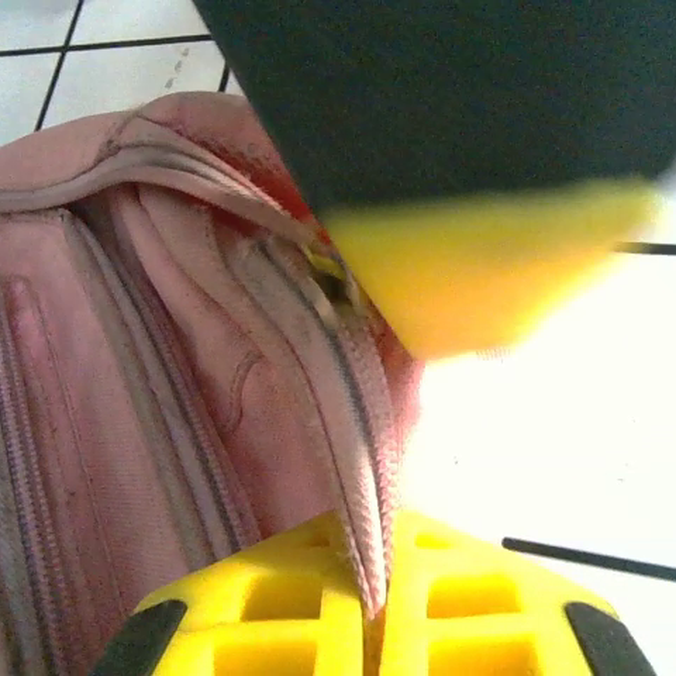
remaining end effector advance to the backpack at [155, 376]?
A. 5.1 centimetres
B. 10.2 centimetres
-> A
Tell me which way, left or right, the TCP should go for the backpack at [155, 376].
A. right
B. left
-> B
